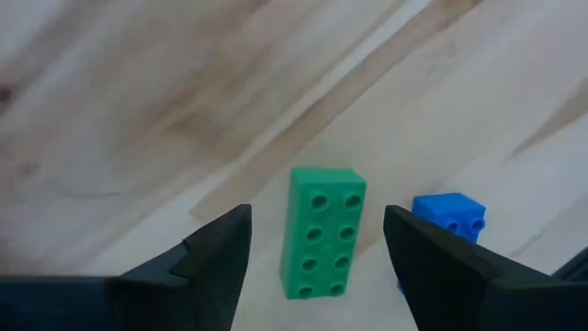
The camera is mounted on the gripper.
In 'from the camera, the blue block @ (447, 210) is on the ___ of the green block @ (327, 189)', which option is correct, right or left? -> Right
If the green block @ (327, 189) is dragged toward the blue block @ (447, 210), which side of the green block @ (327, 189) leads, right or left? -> Right
